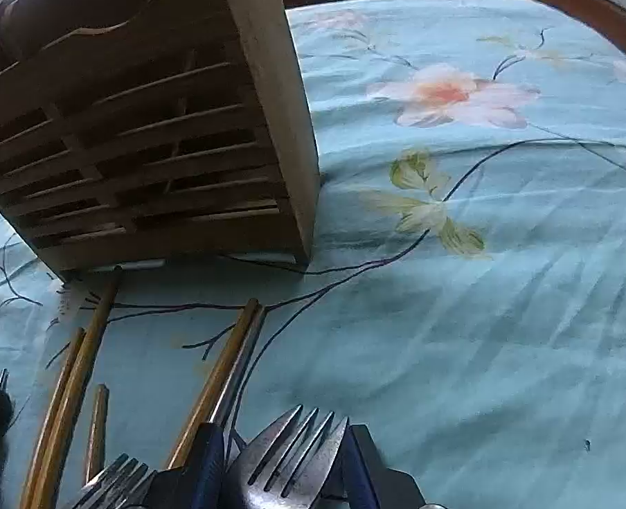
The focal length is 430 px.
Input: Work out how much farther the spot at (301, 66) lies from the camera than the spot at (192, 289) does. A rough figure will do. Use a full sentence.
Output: The spot at (301, 66) is more remote from the camera than the spot at (192, 289) by 139 millimetres.
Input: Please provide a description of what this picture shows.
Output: The picture shows metal forks, several slender wooden sticks resembling chopsticks, and a slatted wooden object on a light blue floral cloth, with dark gripper fingers at the bottom edge.
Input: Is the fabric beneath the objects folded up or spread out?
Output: Spread out
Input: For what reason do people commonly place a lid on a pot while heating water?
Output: A lid retains heat and steam, which allows the water to boil sooner.
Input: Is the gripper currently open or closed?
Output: The gripper is open, with its two fingers apart.
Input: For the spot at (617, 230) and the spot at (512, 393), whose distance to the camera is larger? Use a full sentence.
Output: Of the spot at (617, 230) and the spot at (512, 393), the more remote from the camera is the spot at (617, 230).
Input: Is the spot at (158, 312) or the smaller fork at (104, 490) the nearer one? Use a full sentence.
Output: Between the spot at (158, 312) and the smaller fork at (104, 490), the one that comes first in depth is the smaller fork at (104, 490).
